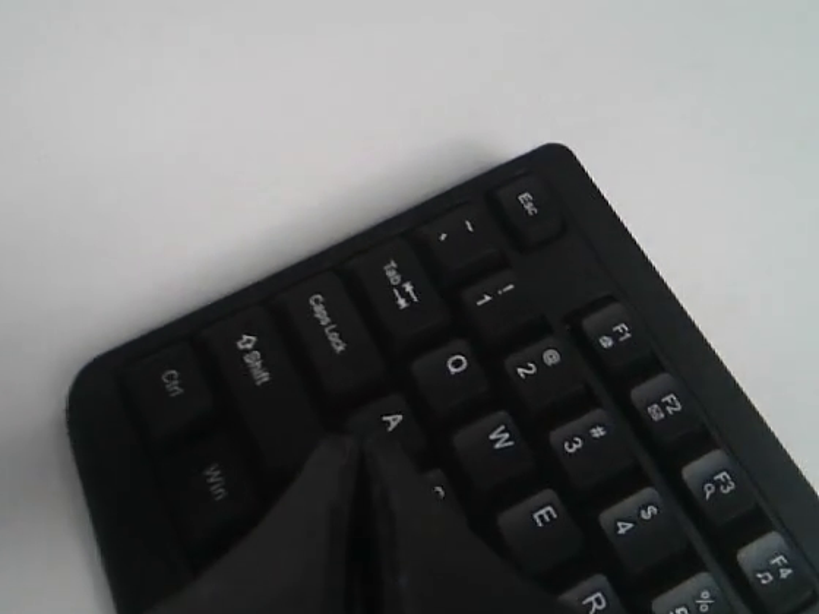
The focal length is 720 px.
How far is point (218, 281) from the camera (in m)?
0.190
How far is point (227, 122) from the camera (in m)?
0.207
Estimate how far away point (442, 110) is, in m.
0.211
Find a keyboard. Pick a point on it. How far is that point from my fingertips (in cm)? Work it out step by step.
Where the fingertips would meet: pixel (359, 523), depth ≈ 12.0 cm
Keyboard: pixel (495, 328), depth ≈ 16.6 cm
Forward = object depth - fingertip depth = 16.6 - 12.0 = 4.6 cm
Right of the fingertips ≈ 3.2 cm
Down from the fingertips ≈ -3.2 cm
Distance = √(forward² + right² + down²) = √(4.6² + 3.2² + (-3.2)²) = 6.5 cm
